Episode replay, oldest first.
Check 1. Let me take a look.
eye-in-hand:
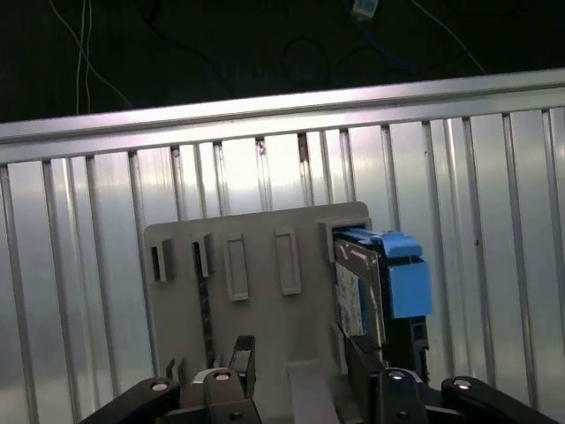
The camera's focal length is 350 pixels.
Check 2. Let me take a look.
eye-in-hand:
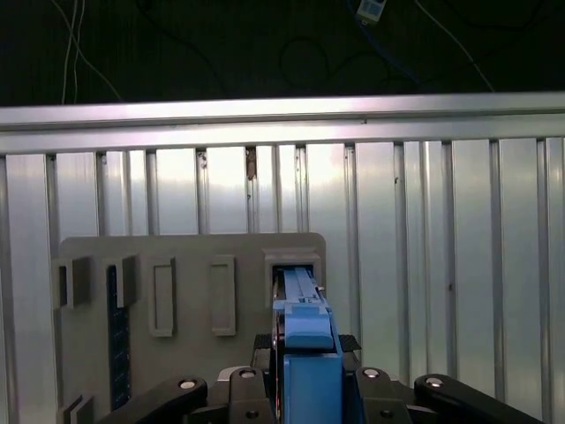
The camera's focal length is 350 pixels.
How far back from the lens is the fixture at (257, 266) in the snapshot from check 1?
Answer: ~0.320 m
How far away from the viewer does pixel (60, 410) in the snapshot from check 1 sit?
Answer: ~0.326 m
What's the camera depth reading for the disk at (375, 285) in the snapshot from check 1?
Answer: ~0.184 m
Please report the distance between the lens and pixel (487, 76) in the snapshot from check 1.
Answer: ~0.332 m
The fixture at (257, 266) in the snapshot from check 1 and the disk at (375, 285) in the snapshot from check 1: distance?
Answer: ~0.154 m
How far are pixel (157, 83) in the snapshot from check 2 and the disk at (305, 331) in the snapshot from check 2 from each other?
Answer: ~1.119 m
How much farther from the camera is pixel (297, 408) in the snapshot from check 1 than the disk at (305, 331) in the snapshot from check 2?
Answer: 0.123 m
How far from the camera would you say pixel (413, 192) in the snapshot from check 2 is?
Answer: ~0.285 m
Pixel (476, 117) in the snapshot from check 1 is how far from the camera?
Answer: ~0.333 m
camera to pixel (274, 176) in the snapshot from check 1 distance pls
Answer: ~0.329 m
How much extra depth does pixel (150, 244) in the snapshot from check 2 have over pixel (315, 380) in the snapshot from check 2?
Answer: ~0.150 m
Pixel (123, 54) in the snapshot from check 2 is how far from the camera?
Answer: ~1.075 m
